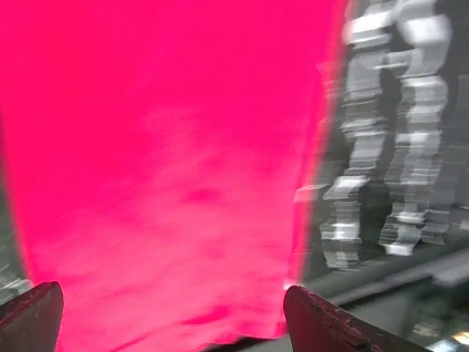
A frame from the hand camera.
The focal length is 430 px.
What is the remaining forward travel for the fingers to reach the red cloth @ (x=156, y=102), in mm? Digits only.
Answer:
120
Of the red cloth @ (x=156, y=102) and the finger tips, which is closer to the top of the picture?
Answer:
the red cloth @ (x=156, y=102)
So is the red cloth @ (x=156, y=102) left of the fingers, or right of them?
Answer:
left
